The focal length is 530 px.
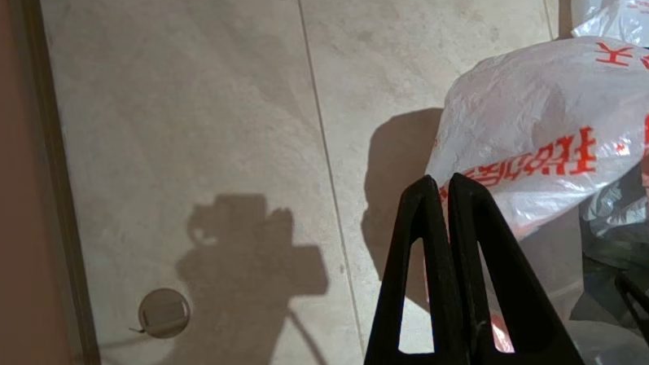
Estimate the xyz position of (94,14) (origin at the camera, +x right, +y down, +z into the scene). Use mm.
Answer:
(-273, -200, 691)

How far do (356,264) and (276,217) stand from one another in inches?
4.36

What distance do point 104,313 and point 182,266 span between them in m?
0.104

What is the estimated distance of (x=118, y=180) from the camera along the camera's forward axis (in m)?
0.665

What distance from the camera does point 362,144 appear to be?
65.3cm

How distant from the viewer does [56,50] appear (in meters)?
0.687

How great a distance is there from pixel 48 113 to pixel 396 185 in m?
0.410

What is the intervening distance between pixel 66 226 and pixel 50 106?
0.141 m

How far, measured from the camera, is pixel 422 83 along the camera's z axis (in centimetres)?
65.6

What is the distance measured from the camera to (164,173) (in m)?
0.663

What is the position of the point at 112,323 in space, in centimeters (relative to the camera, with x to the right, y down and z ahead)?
(-24.5, 16.7, 64.6)

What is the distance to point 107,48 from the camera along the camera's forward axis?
2.246 ft

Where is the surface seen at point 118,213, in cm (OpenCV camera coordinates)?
(-24.0, 3.8, 66.1)

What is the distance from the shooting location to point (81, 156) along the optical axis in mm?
671

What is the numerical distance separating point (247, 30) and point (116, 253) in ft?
1.013

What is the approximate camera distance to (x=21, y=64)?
0.644 meters

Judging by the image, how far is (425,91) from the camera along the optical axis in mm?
654

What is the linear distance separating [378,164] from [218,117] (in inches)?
7.87
